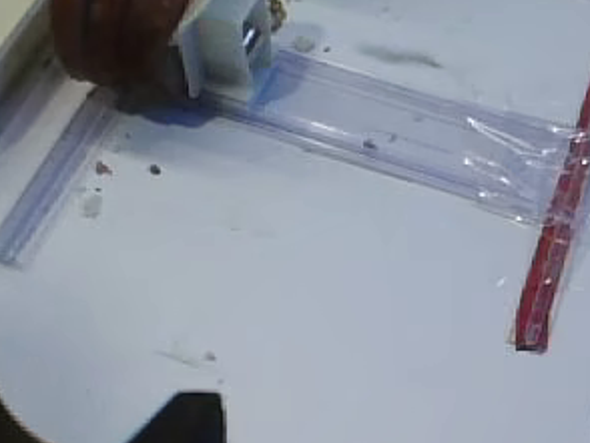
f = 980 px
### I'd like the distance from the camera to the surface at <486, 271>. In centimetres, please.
31.6

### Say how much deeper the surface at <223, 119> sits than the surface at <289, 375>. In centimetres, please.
4.9

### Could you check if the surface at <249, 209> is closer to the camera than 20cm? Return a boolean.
False

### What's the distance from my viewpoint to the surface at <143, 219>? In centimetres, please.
33.4

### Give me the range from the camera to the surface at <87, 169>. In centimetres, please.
34.5

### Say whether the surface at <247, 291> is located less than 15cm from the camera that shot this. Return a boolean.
False

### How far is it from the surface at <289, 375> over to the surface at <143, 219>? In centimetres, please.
7.5

